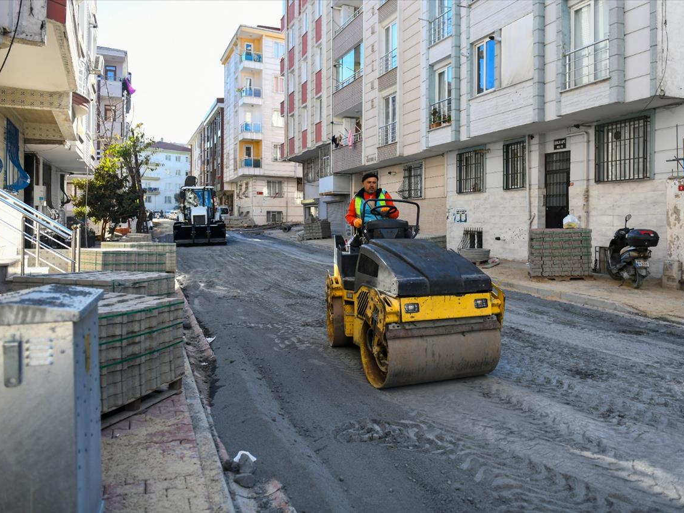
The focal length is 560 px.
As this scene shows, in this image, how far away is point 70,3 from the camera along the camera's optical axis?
1014 cm

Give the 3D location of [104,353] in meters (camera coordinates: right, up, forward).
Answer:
(-1.78, -0.73, 4.19)

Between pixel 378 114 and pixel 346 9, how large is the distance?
926cm

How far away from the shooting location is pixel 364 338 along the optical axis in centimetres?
580

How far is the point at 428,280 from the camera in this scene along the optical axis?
5203 mm

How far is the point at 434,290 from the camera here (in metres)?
5.20

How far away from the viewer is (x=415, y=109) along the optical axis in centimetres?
2230

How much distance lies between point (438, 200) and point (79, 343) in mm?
20615

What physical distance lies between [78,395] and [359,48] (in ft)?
91.7

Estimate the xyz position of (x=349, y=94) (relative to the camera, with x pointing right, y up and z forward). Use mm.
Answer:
(392, 8128, 28127)

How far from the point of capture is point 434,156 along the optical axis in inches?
884

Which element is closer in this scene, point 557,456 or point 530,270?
point 557,456

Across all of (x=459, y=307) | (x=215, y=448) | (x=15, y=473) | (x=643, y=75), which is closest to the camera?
(x=15, y=473)

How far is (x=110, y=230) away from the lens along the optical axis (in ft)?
87.5

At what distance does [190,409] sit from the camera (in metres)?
4.78

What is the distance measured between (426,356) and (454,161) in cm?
1673

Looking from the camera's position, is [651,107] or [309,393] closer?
[309,393]

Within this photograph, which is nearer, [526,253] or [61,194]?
[526,253]

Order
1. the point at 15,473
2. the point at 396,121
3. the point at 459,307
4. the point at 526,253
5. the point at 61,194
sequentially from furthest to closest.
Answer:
the point at 61,194
the point at 396,121
the point at 526,253
the point at 459,307
the point at 15,473

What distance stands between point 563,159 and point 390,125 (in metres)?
9.46

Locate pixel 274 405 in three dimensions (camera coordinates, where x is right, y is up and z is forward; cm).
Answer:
(-63, -139, 520)

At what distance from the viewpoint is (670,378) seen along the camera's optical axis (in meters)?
5.69

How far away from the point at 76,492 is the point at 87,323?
737 mm
